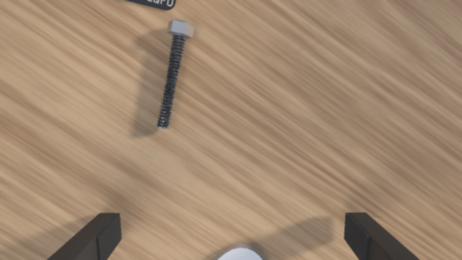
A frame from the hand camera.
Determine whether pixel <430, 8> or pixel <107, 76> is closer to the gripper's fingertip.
pixel <107, 76>
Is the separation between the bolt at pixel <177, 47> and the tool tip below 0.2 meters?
yes
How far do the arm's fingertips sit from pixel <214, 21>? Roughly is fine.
about 0.08 meters
